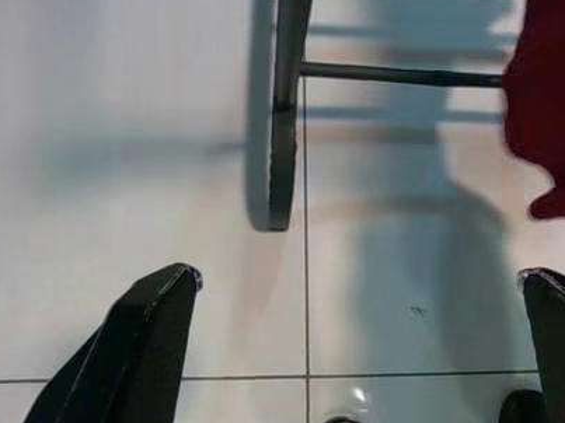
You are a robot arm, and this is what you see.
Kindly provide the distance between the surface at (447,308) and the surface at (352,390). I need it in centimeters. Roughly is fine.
Close to 15 centimeters.
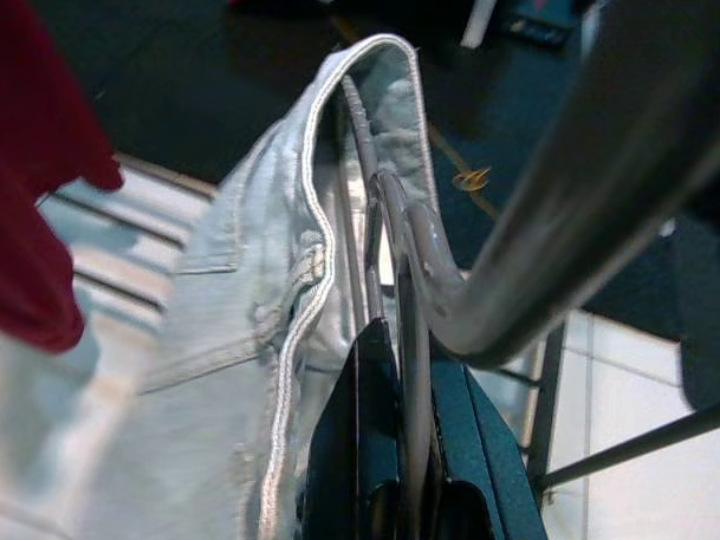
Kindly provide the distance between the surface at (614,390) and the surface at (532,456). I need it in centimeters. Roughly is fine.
Close to 19 centimeters.
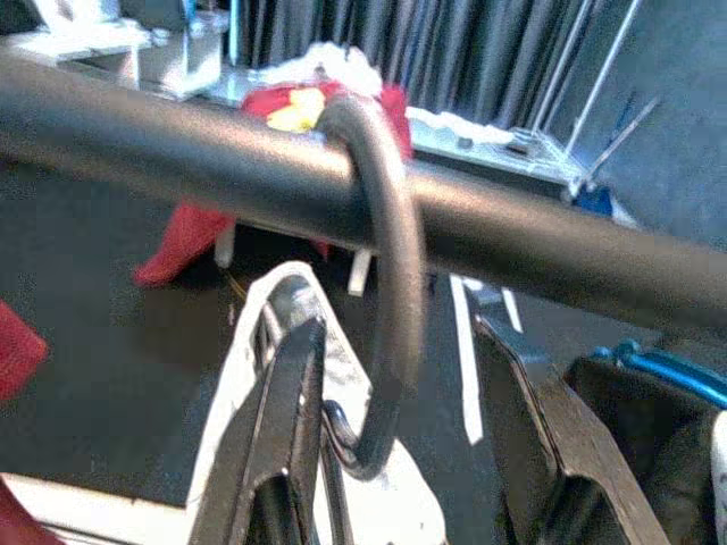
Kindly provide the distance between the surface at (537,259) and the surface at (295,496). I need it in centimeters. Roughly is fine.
Close to 7 centimeters.
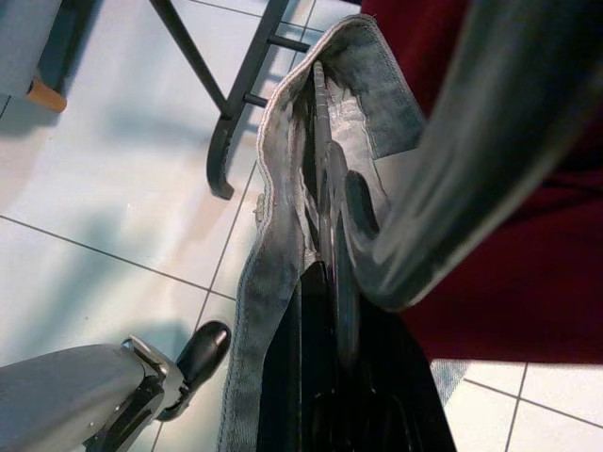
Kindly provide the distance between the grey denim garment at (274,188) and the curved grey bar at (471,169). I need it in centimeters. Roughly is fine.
Close to 7 centimeters.
